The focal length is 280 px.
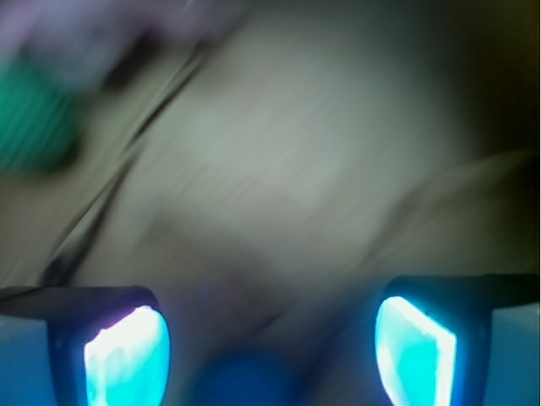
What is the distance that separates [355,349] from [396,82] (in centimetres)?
11.1

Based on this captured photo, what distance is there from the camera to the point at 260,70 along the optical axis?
0.115 metres

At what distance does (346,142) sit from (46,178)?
0.130 meters

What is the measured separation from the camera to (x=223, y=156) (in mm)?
118

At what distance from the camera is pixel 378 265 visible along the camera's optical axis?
0.114 metres

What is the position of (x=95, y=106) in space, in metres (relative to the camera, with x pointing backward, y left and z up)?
(-0.117, 0.070, 0.044)

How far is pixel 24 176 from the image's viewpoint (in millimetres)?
117

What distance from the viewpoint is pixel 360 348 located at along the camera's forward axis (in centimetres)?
11.4

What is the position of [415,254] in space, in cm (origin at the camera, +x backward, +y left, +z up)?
(-11.2, -6.5, -1.9)

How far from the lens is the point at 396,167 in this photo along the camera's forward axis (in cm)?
11.4

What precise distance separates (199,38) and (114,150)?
6.0cm

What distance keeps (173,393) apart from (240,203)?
0.087 meters

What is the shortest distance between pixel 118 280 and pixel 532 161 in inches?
7.16

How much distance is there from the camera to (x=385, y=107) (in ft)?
0.369

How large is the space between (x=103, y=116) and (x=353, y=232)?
0.384ft

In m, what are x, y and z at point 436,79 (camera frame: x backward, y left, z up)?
(-0.105, -0.071, 0.051)

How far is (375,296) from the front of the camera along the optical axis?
4.48 inches

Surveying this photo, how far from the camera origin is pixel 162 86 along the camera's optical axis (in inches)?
4.57
